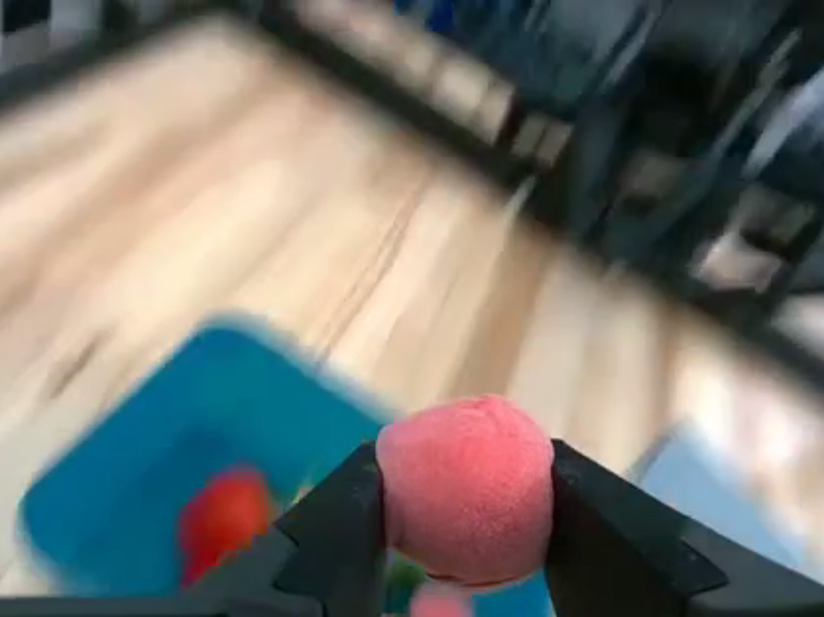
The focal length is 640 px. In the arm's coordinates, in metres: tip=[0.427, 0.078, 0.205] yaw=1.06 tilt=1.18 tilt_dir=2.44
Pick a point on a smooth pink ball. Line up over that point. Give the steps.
Smooth pink ball: at (465, 454)
Spot straight below the gripper: (458, 470)
Offset right in the image ≈ -0.008 m
Offset up in the image ≈ -0.009 m, ignoring height (the point only appears above the landing spot because of the viewpoint)
Image right, in the arm's axes = (cos(yaw), sin(yaw)) = (cos(1.06), sin(1.06)) = (0.489, 0.872)
Image up, in the arm's axes = (-sin(yaw), cos(yaw)) = (-0.872, 0.489)
Move = offset right × image right + offset up × image up = -0.008 × (0.489, 0.872) + (-0.009) × (-0.872, 0.489) = (0.004, -0.011) m
Target = tip + move = (0.427, 0.078) + (0.004, -0.011) = (0.431, 0.067) m
Length of the move = √(0.004² + (-0.011)²) = 0.012 m
Already lined up (within 0.02 m)? 0.012 < 0.02, so yes
